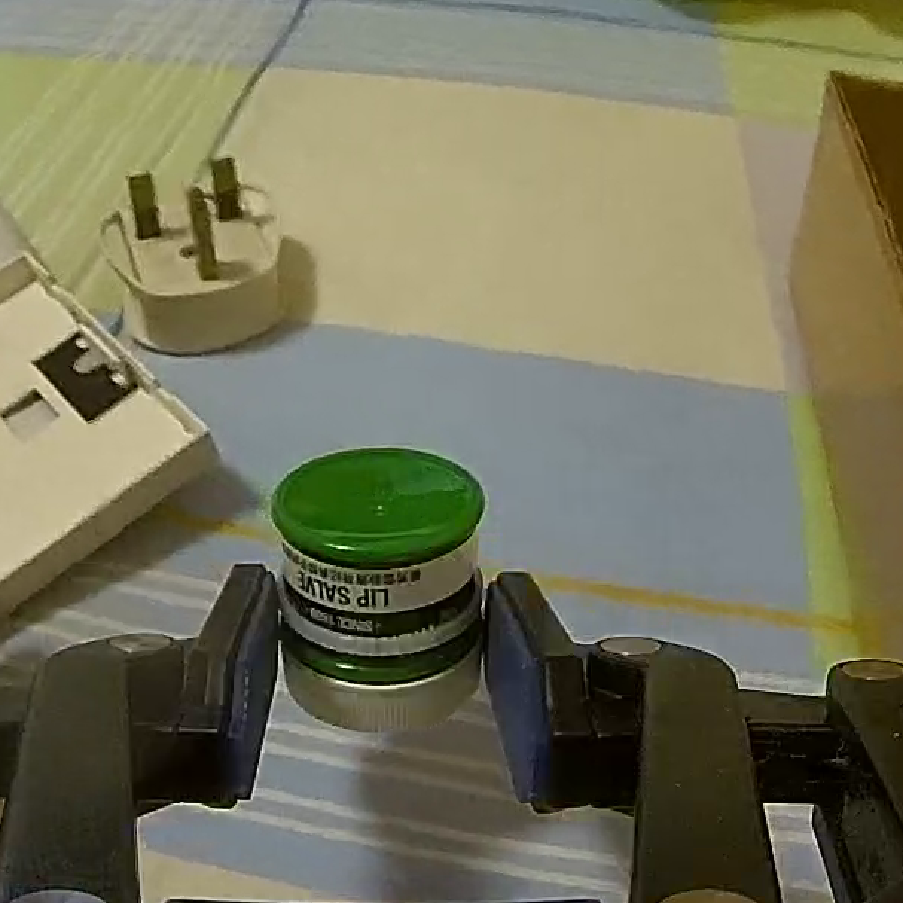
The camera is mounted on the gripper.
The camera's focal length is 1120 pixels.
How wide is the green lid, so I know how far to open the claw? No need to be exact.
Approx. 3cm.
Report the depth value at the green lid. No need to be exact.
Approx. 14cm.
